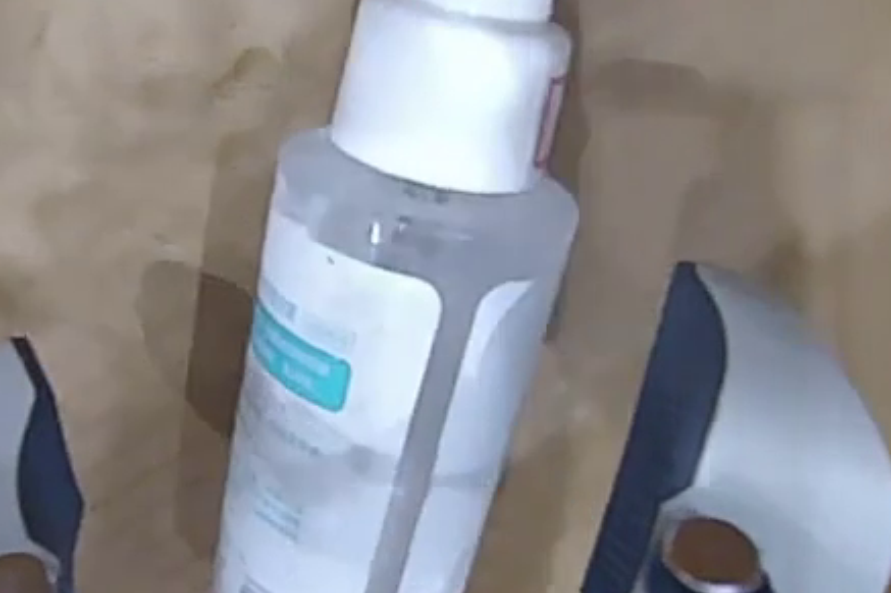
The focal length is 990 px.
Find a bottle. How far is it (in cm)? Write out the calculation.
Position in the image: (421, 221)
Opposite edges: (263, 245), (555, 295)
Apparent size = √((555 - 263)² + (295 - 245)²) = 296 px
Physical size ≈ 3.6 cm
Depth = focal length × physical size / apparent size = 990 × 3.6 / 296 = 12.0 cm
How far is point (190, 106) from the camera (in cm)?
14.3
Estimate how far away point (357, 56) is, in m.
0.116
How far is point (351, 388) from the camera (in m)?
0.120
